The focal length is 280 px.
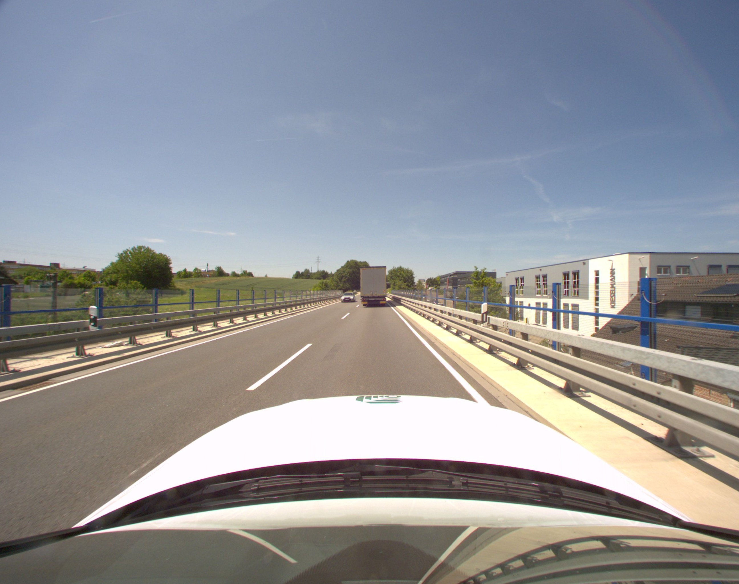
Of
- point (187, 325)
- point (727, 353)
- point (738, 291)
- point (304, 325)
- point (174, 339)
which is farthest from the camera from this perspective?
point (738, 291)

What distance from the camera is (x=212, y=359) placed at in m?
6.74

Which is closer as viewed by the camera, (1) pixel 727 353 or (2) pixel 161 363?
(2) pixel 161 363

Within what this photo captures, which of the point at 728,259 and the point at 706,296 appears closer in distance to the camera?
the point at 706,296

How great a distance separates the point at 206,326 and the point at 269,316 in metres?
5.34

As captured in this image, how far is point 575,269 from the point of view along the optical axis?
58.2 meters

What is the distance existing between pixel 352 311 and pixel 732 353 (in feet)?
71.4

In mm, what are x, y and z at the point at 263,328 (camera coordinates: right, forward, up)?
(-5039, 12553, -1697)

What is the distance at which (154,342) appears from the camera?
27.9 ft

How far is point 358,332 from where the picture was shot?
10.7 meters

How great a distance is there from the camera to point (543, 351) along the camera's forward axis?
3.97 metres

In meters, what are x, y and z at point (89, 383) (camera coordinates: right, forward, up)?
(-5.17, 5.02, -1.67)

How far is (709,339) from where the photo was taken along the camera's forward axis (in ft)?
56.6

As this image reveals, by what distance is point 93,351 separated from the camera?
7.06m

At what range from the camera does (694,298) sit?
1897 cm

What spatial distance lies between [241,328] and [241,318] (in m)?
3.14

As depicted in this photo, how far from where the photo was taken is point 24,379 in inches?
195

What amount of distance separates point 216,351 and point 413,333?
6.33m

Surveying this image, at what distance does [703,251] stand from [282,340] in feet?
222

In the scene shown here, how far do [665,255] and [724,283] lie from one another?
34.8 metres

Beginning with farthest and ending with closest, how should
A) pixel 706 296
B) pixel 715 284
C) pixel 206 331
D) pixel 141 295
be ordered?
pixel 141 295
pixel 715 284
pixel 706 296
pixel 206 331

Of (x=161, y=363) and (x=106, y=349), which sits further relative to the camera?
(x=106, y=349)

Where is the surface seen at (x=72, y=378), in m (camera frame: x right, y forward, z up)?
(-5.74, 5.26, -1.66)
